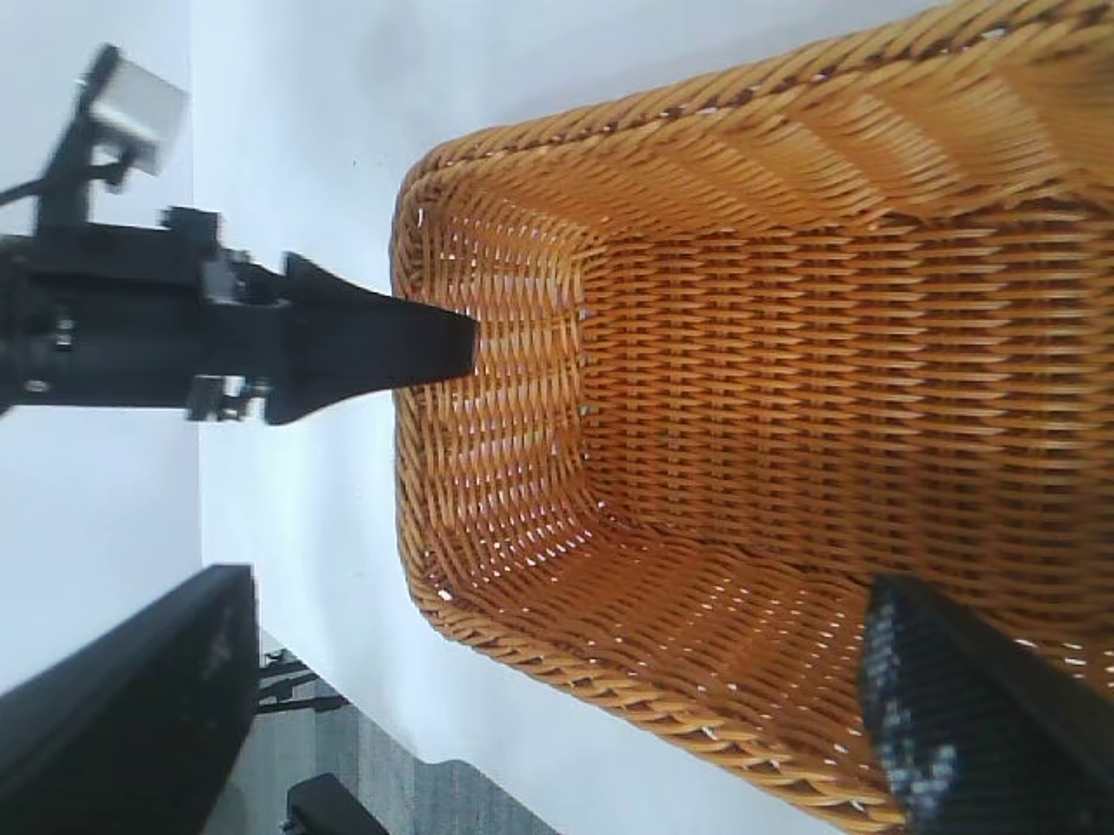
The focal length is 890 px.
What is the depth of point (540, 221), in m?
0.352
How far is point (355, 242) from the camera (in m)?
0.515
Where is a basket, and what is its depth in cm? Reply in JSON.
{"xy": [791, 296], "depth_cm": 30.7}
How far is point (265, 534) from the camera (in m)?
0.622
